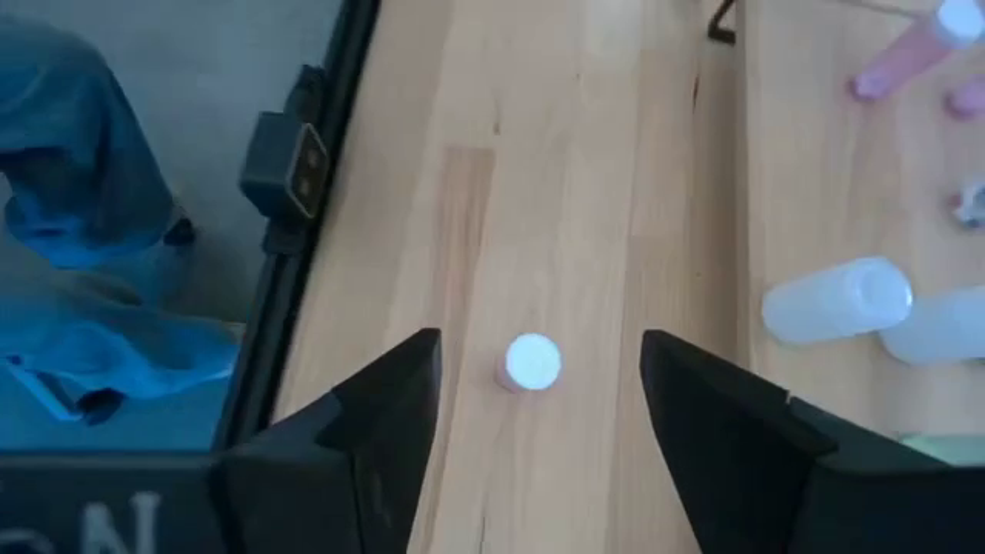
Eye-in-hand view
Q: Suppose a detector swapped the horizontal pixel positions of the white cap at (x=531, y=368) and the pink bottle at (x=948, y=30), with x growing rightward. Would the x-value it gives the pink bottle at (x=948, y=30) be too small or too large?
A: too small
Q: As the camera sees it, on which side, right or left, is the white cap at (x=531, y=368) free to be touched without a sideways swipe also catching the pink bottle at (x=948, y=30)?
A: left
